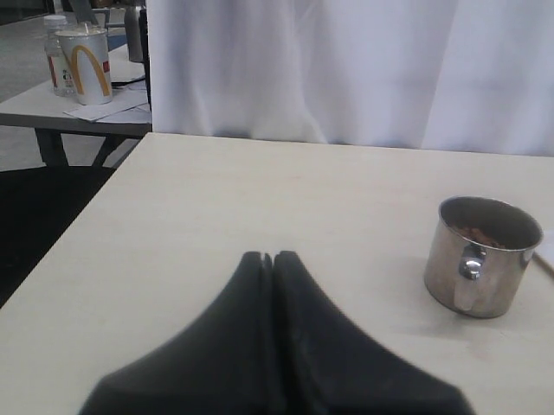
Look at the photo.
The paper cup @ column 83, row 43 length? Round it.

My estimate is 14 centimeters.

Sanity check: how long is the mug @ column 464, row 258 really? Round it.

It comes to about 11 centimeters.

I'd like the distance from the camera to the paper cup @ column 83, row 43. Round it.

Roughly 79 centimeters from the viewpoint.

